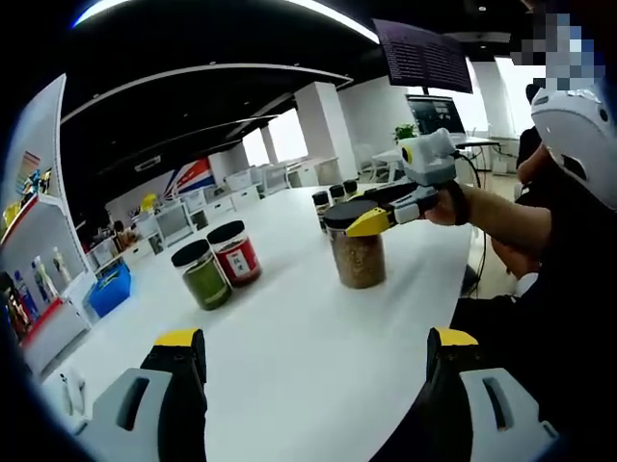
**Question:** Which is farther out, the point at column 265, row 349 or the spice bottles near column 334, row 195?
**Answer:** The spice bottles near column 334, row 195.

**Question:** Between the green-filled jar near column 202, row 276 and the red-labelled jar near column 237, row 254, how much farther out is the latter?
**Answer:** Roughly 5.4 cm.

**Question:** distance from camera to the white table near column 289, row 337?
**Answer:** Roughly 25.6 cm.

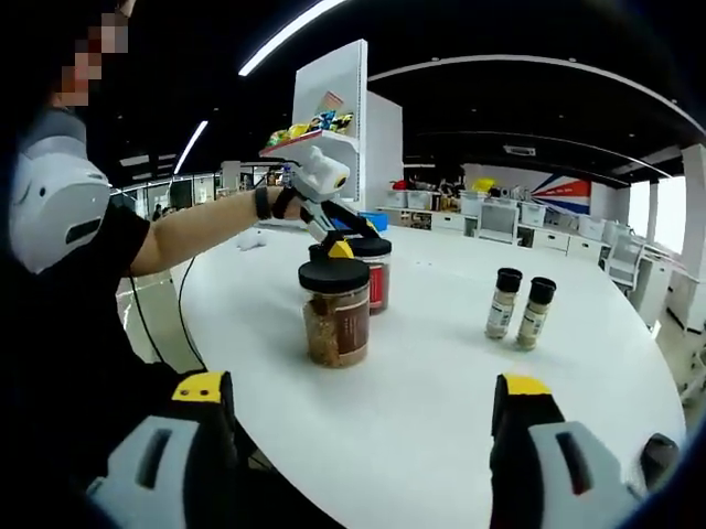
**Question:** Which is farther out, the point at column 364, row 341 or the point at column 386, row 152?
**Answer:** The point at column 386, row 152.

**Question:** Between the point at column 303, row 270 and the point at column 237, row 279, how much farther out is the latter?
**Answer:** Roughly 28.9 cm.

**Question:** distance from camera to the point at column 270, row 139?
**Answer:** Roughly 138.3 cm.

